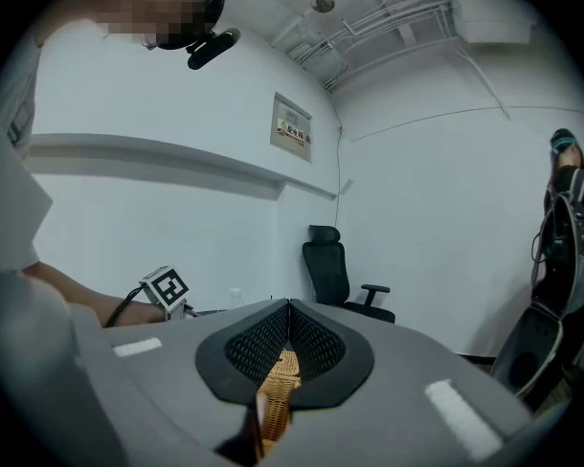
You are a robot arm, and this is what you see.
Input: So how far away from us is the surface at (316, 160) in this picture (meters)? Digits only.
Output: 1.172
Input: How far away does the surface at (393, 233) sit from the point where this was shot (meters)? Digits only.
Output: 1.105
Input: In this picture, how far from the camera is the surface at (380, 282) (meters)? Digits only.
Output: 1.178
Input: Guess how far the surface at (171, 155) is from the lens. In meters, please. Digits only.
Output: 0.579
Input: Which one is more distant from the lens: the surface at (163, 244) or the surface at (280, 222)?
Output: surface at (280, 222)
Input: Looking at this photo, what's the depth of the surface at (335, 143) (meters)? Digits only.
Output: 1.387
